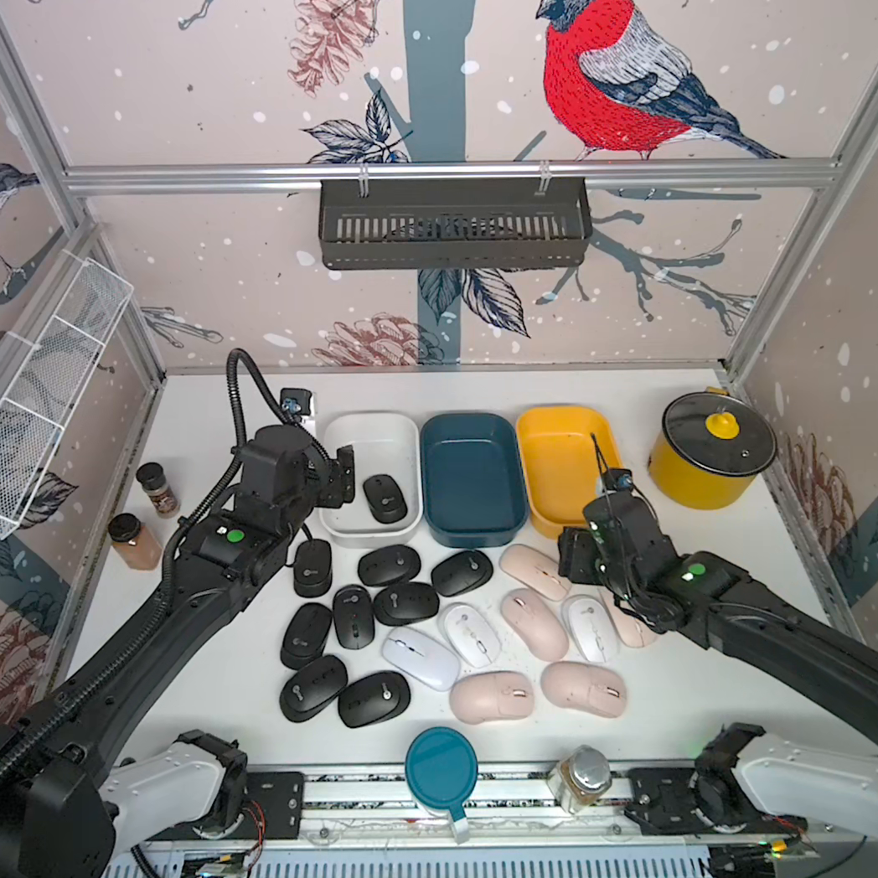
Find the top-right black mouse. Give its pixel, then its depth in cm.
(466, 571), 92.1 cm
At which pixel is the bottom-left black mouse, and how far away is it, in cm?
(328, 675), 82.4 cm
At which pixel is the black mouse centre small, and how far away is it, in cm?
(355, 622), 87.2 cm
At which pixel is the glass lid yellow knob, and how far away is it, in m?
(721, 431), 0.952 m
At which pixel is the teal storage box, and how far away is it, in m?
(474, 472), 1.068 m
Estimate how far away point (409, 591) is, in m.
0.916
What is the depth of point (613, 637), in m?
0.862
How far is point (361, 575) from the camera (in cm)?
94.4
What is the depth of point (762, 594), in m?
0.565
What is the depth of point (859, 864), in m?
0.701
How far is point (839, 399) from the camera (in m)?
0.941
